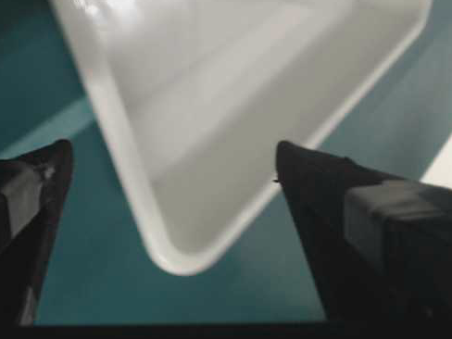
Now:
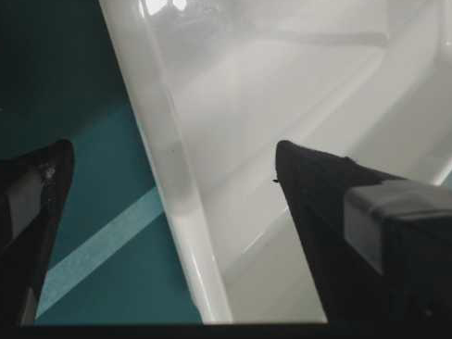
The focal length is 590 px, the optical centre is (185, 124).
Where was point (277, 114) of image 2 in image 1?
[198, 40]
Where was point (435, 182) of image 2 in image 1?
[348, 103]
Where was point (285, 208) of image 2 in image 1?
[212, 126]
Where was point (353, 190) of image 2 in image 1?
on the gripper
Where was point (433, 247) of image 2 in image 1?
on the gripper
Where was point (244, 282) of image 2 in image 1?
[174, 186]
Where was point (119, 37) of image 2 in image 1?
out of view
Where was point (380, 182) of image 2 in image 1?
on the gripper
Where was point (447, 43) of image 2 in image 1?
out of view
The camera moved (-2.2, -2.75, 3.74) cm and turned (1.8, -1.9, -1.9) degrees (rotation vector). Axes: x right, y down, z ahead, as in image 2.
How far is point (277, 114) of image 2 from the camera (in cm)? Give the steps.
In image 1: (198, 40)
Lens distortion: small
With the camera's turn undone = (198, 40) rotated by (-1.8, 1.9, 1.9) degrees = (220, 60)
Shift in x = 220 - 277 = -57 px
Pixels from centre = 220 - 185 = 35 px
Depth = (focal length × move right - pixels from centre × move ahead) / shift = (590 × (-2.2) - 35 × 3.74) / (-57) = (-1298 - 130.9) / (-57) = -1428.9 / (-57) = 25.1 cm
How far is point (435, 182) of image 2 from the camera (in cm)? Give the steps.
In image 1: (348, 103)
Lens distortion: small
With the camera's turn undone = (348, 103) rotated by (-1.8, 1.9, 1.9) degrees = (369, 127)
Shift in x = 369 - 435 = -66 px
Pixels from centre = 369 - 185 = 184 px
Depth = (focal length × move right - pixels from centre × move ahead) / shift = (590 × (-2.2) - 184 × 3.74) / (-66) = (-1298 - 688.16) / (-66) = -1986.16 / (-66) = 30.1 cm
